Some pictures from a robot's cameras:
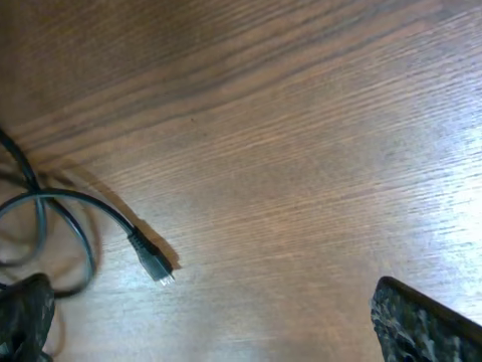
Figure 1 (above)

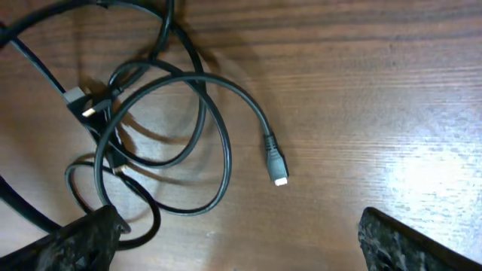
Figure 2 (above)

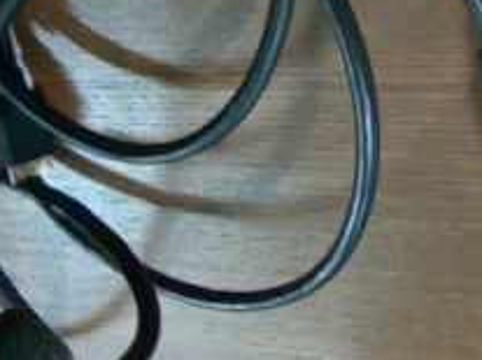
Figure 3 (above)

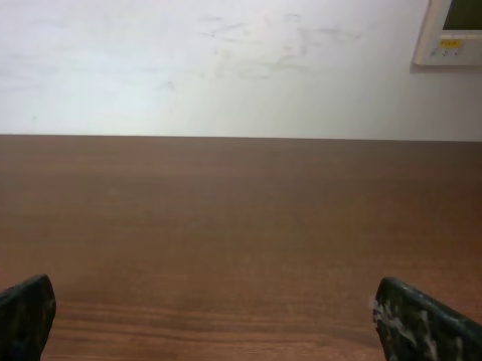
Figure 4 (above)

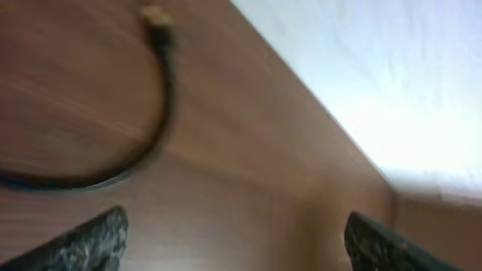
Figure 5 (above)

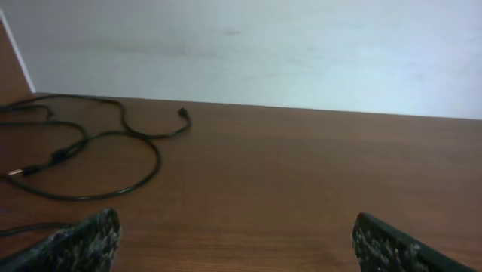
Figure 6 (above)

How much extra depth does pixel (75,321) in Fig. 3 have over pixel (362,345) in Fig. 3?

56 mm

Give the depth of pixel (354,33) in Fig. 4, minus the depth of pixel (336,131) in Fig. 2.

385 mm

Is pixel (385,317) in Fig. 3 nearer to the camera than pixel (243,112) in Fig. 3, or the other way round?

pixel (243,112) in Fig. 3

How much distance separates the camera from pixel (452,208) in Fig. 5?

946 mm

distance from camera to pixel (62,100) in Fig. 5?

133 mm

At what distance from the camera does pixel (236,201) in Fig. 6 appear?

337 mm

